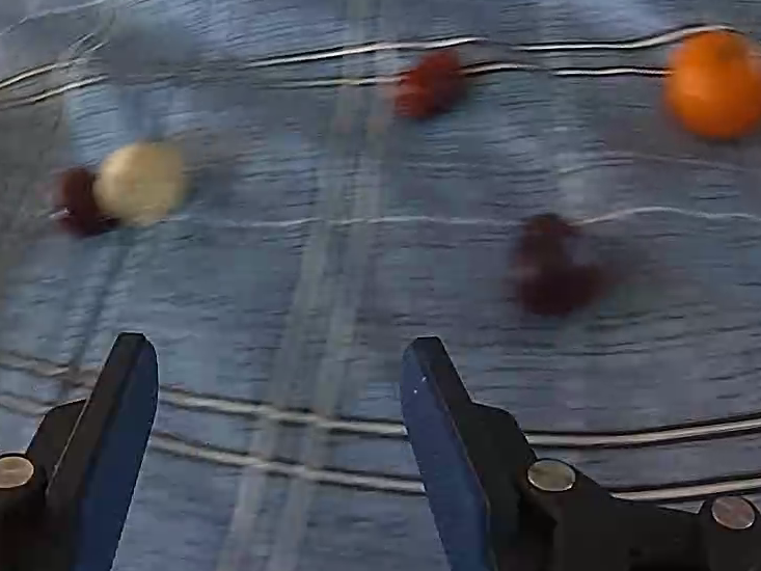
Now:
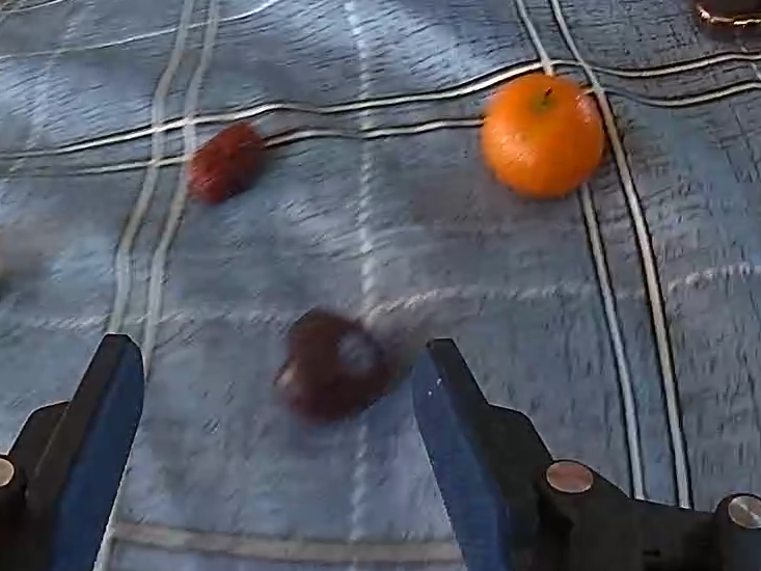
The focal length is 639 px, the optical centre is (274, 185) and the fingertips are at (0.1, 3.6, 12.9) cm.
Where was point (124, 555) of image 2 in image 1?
[337, 447]
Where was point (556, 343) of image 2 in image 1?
[739, 260]
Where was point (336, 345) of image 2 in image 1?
[560, 247]
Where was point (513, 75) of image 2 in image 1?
[686, 34]
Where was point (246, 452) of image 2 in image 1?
[466, 346]
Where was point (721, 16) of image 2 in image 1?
out of view
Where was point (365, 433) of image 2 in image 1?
[585, 329]
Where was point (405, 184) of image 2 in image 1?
[600, 117]
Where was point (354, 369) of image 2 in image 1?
[579, 268]
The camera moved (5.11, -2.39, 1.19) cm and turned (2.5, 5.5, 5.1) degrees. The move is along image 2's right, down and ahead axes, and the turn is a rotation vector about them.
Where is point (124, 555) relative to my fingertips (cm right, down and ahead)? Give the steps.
Match in image 1: (337, 447)
Lens distortion: too large to triangulate
Depth by eye ≈ 15.4 cm
Right of the camera ≈ -4.2 cm
Down from the camera ≈ 10.4 cm
From the fingertips = (right, down, depth) - fingertips = (-4.2, 10.4, 15.4) - (0.1, 3.6, 12.9) = (-4.3, 6.8, 2.5) cm
Is that point where the fingertips would close? no
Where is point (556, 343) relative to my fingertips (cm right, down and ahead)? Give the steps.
Match in image 1: (739, 260)
Lens distortion: too large to triangulate
Depth by eye ≈ 15.5 cm
Right of the camera ≈ 7.5 cm
Down from the camera ≈ 4.2 cm
From the fingertips = (right, down, depth) - fingertips = (7.5, 4.2, 15.5) - (0.1, 3.6, 12.9) = (7.4, 0.6, 2.6) cm
Is that point where the fingertips would close? no
